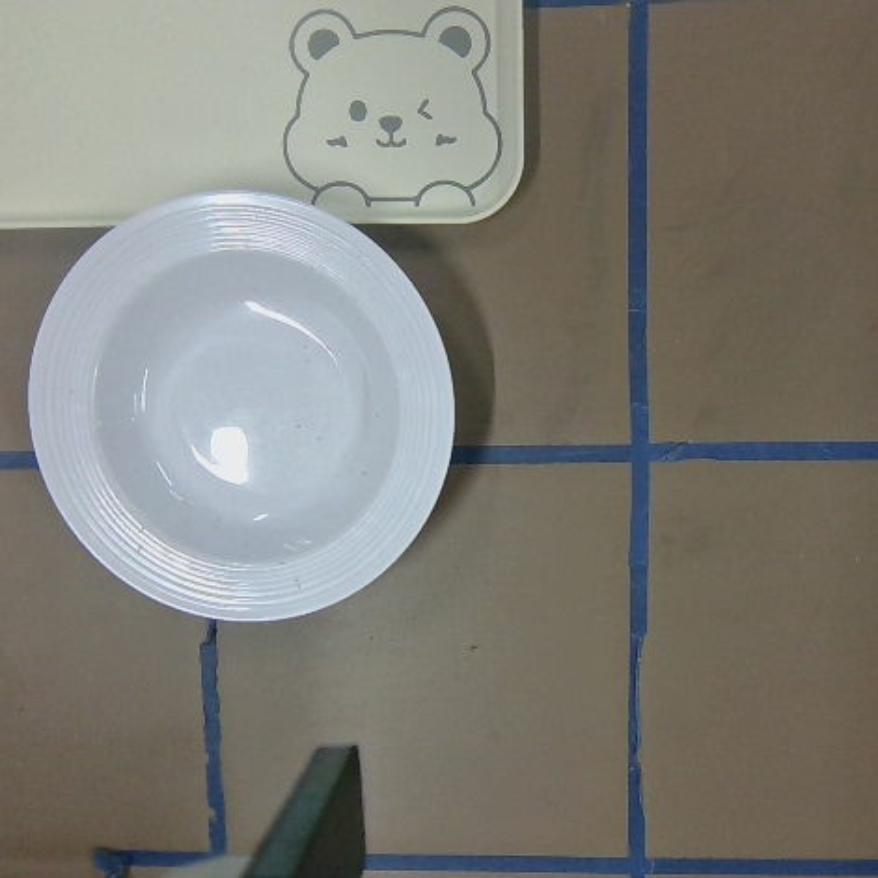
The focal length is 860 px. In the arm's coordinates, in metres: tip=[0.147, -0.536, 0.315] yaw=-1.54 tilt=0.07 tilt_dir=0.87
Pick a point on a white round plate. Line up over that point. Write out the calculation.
White round plate: at (243, 383)
Spot straight below the gripper: (609, 525)
Error right in the picture ≈ -0.200 m
Error up in the picture ≈ 0.081 m
Picture right, in the arm's axes = (cos(yaw), sin(yaw)) = (cos(-1.54), sin(-1.54)) = (0.031, -1.000)
Picture up, in the arm's axes = (-sin(yaw), cos(yaw)) = (1.000, 0.031)
Move = error right · picture right + error up · picture up = -0.200 · (0.031, -1.000) + 0.081 · (1.000, 0.031) = (0.075, 0.203) m
Goal = tip + move = (0.147, -0.536) + (0.075, 0.203) = (0.222, -0.333) m
Length of the move = √(0.075² + 0.203²) = 0.216 m
Lined up already (within 0.02 m)? 0.216 ≥ 0.02, so no
